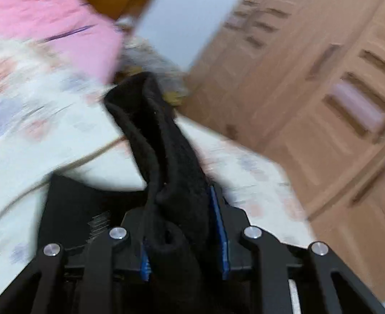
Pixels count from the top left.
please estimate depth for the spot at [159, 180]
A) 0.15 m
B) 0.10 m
B) 0.10 m
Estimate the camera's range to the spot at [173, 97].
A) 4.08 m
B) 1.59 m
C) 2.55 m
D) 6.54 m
B) 1.59 m
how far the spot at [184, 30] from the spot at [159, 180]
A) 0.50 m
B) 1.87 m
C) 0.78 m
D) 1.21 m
B) 1.87 m
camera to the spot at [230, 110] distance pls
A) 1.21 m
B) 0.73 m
A) 1.21 m
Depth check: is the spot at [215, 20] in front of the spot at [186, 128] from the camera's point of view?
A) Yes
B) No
B) No
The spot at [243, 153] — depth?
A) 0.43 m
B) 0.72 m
B) 0.72 m
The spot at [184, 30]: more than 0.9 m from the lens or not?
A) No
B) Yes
B) Yes
